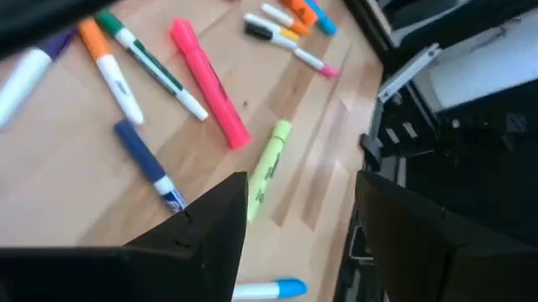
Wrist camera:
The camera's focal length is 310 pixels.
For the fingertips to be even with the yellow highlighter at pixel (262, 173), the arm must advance 15.0cm.
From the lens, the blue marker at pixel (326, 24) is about 47.8cm away.
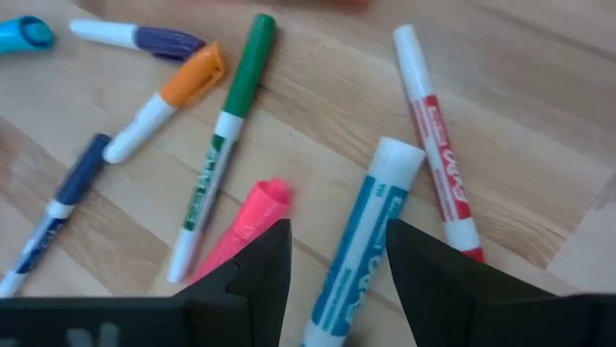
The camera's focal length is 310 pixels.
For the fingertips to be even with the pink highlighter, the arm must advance 2.5cm.
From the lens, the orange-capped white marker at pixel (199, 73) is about 14.9cm away.
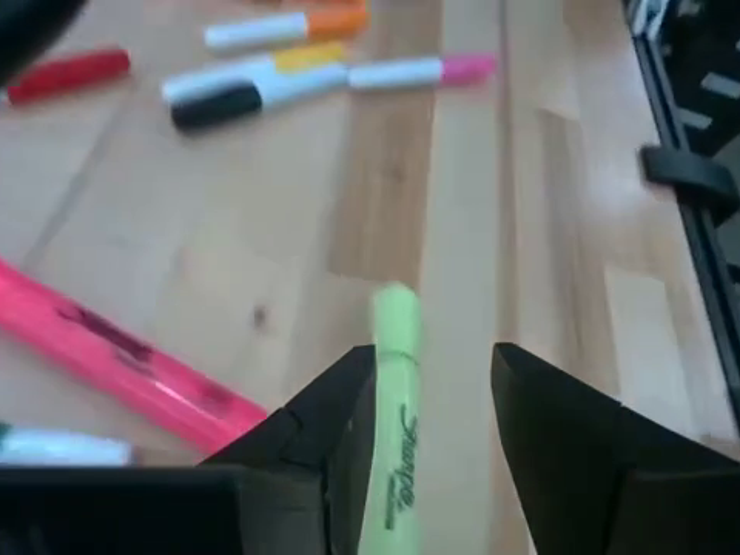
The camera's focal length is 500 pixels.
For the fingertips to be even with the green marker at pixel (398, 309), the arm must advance 6.1cm.
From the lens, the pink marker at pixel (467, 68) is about 26.9cm away.
